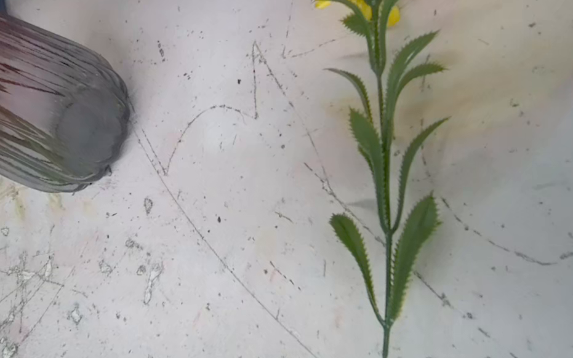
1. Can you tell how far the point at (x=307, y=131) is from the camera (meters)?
0.240 m
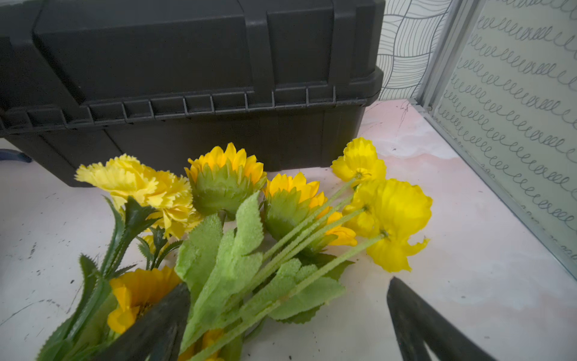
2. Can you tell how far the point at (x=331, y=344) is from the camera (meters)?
0.152 m
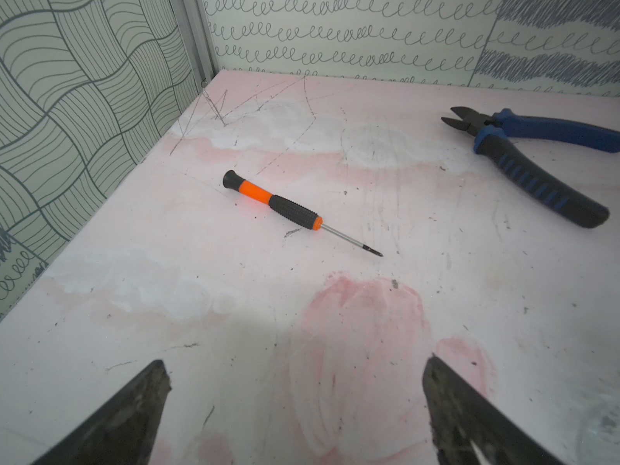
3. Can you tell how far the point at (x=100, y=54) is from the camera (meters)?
0.253 m
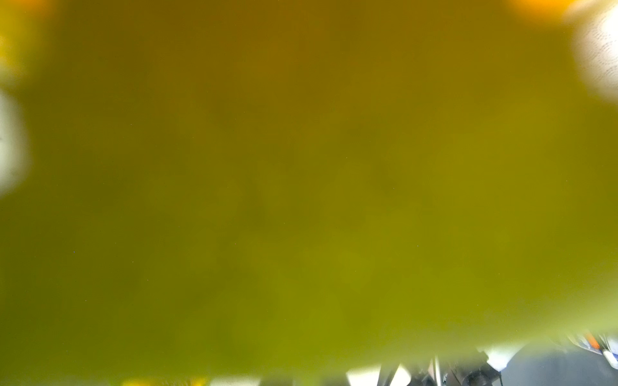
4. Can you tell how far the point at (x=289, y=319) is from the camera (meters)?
0.066 m
